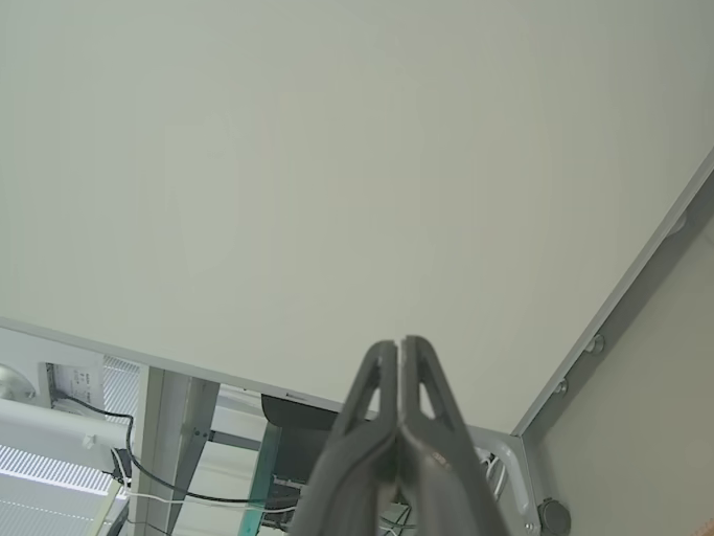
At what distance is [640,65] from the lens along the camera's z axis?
59.2 centimetres

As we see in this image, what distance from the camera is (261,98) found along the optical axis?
2.094ft

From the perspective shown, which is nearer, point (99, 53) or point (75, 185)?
point (99, 53)

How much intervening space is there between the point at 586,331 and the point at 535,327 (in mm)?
83

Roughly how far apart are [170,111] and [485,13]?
15.46 inches

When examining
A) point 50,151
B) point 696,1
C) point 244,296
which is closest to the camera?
point 696,1

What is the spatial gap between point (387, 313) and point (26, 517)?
204.1 centimetres

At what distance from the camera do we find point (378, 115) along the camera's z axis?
64.2 cm

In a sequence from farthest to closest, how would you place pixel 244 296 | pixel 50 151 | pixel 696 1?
pixel 244 296
pixel 50 151
pixel 696 1

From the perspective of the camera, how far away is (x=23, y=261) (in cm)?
77.7

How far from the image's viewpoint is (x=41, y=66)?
2.071 ft

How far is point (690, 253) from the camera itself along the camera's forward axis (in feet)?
2.32

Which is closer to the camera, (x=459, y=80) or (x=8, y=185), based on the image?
(x=459, y=80)

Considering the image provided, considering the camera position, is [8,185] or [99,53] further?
[8,185]

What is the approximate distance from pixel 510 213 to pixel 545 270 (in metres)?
0.11

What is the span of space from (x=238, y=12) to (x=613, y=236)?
565 mm

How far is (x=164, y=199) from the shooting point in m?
0.71

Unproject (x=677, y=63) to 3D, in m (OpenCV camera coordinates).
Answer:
(0.382, -0.244, 0.588)

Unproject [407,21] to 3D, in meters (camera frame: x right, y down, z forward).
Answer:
(0.057, -0.279, 0.585)

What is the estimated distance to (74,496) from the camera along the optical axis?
2.09m

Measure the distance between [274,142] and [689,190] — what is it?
0.56 meters

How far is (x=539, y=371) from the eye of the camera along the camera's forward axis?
2.790ft

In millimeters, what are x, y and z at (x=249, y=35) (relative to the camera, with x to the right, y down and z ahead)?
(-123, -266, 602)
